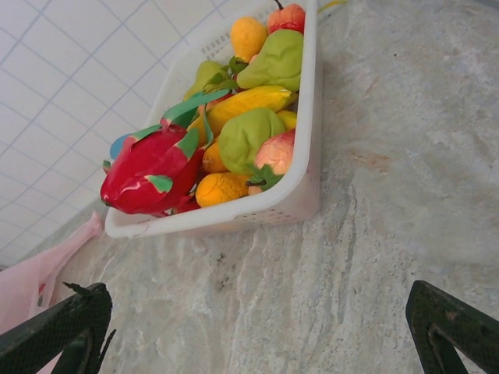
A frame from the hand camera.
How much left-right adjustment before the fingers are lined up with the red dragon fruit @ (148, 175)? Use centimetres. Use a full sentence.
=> The horizontal offset in the image from the tool tip to the red dragon fruit @ (148, 175) is 10.9cm left.
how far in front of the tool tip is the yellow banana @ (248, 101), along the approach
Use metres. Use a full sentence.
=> Only counting the approach direction, the yellow banana @ (248, 101) is forward of the fingertip plane by 0.292m.
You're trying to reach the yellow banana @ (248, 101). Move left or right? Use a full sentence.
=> Aligning the TCP with the yellow banana @ (248, 101) requires a shift to the left.
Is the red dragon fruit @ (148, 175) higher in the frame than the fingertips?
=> Yes.
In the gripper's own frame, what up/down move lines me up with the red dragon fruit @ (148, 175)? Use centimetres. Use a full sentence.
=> For the arm to point straight at the red dragon fruit @ (148, 175), its up/down shift in the tool frame is 5.0cm down.
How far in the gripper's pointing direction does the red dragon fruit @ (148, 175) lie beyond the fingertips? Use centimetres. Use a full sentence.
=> Moving straight along its axis, the tool tip reaches the level of the red dragon fruit @ (148, 175) after 20.8cm.
